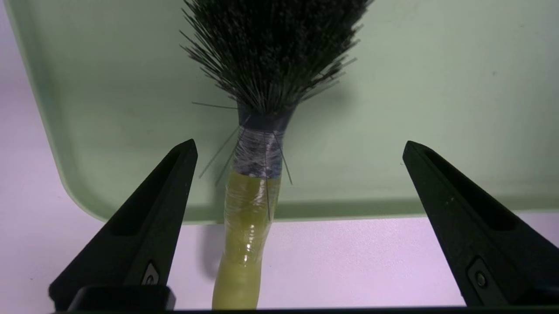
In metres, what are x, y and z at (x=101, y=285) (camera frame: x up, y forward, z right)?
(-0.028, 0.061, -0.039)

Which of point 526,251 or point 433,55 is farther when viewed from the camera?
point 433,55

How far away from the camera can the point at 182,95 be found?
0.532 feet

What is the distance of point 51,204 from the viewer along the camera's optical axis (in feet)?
0.606

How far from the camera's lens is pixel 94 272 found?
2.54 inches

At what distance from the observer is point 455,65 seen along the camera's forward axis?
16.0cm

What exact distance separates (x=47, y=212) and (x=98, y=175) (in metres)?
0.049

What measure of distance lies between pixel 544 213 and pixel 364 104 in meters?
0.156

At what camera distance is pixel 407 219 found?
19.5 centimetres

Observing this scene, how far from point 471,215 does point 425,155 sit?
3.3 cm

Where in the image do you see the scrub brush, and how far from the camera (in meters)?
(270, 52), 0.108 meters

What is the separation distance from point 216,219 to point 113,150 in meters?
0.077

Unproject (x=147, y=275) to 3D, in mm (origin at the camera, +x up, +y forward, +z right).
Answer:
(-32, 75, -35)

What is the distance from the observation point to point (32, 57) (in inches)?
5.91

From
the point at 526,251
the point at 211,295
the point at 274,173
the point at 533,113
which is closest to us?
the point at 526,251

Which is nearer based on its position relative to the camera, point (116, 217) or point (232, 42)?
point (116, 217)

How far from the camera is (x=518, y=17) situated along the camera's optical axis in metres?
0.153

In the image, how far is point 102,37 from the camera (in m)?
0.151
